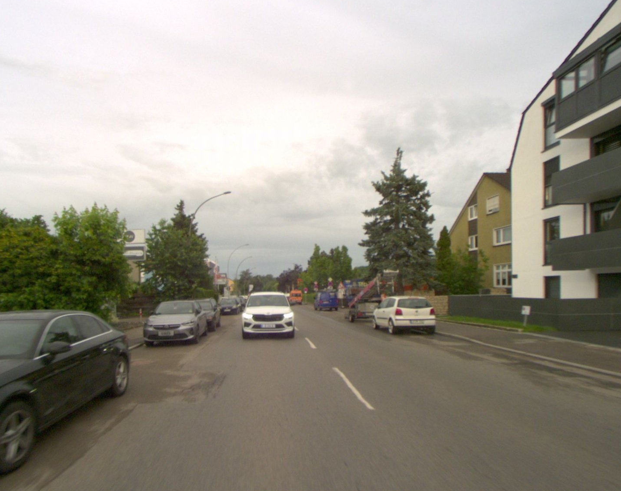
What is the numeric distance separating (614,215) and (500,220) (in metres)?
17.5

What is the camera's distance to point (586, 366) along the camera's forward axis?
9.17 metres

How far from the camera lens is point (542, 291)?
837 inches

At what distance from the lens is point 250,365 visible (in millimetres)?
8832

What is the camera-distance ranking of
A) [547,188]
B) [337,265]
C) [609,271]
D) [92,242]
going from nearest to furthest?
[92,242] < [609,271] < [547,188] < [337,265]

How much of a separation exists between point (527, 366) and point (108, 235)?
12844mm

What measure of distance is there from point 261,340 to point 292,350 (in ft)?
8.75

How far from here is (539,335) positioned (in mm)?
14186

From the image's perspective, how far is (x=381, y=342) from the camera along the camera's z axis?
1374cm

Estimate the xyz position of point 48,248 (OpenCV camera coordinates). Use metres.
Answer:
(-8.59, 0.06, 12.00)

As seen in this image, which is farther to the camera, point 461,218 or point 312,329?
point 461,218

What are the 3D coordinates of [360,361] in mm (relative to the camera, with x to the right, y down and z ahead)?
(1159, 2879, 9698)

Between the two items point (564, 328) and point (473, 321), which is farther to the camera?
point (473, 321)

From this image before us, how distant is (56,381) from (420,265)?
28.0 metres

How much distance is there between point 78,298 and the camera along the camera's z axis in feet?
40.3

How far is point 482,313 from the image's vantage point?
766 inches

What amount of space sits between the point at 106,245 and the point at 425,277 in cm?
2246

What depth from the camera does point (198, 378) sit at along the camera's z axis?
24.6 ft

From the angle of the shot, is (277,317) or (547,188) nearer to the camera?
(277,317)

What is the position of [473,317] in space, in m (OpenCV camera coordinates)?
(7.83, 3.65, 20.36)

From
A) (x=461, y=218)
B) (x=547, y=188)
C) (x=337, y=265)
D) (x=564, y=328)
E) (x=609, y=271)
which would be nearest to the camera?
(x=564, y=328)

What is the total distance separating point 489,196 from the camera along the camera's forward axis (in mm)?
34742

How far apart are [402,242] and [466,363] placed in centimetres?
2028
